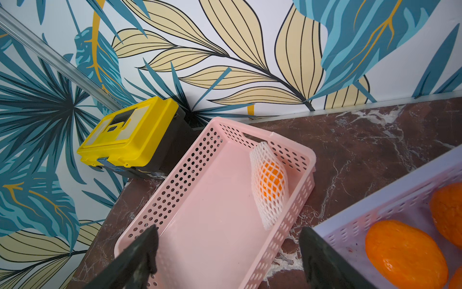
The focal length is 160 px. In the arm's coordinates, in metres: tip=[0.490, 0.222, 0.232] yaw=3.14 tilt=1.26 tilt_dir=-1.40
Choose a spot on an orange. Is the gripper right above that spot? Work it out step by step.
Orange: pixel (405, 255)
Spot straight below the gripper: (297, 277)
Error right in the picture ≈ 0.117 m
Error up in the picture ≈ 0.007 m
Picture right, in the arm's axes = (cos(yaw), sin(yaw)) = (cos(3.14), sin(3.14)) = (-1.000, 0.002)
Picture up, in the arm's axes = (-sin(yaw), cos(yaw)) = (-0.002, -1.000)
Move = error right × picture right + error up × picture up = 0.117 × (-1.000, 0.002) + 0.007 × (-0.002, -1.000) = (-0.117, -0.007) m
Target = tip + move = (0.490, 0.222) + (-0.117, -0.007) = (0.373, 0.215) m
Length of the move = √((-0.117)² + (-0.007)²) = 0.117 m
Lined up (within 0.02 m)? 0.117 ≥ 0.02, so no
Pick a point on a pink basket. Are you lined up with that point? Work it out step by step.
Pink basket: pixel (219, 250)
Spot straight below the gripper: (297, 277)
Error right in the picture ≈ -0.131 m
Error up in the picture ≈ 0.043 m
Picture right, in the arm's axes = (cos(yaw), sin(yaw)) = (cos(3.14), sin(3.14)) = (-1.000, 0.002)
Picture up, in the arm's axes = (-sin(yaw), cos(yaw)) = (-0.002, -1.000)
Move = error right × picture right + error up × picture up = -0.131 × (-1.000, 0.002) + 0.043 × (-0.002, -1.000) = (0.131, -0.043) m
Target = tip + move = (0.490, 0.222) + (0.131, -0.043) = (0.621, 0.179) m
Length of the move = √(0.131² + (-0.043)²) = 0.138 m
Lined up (within 0.02 m)? 0.138 ≥ 0.02, so no
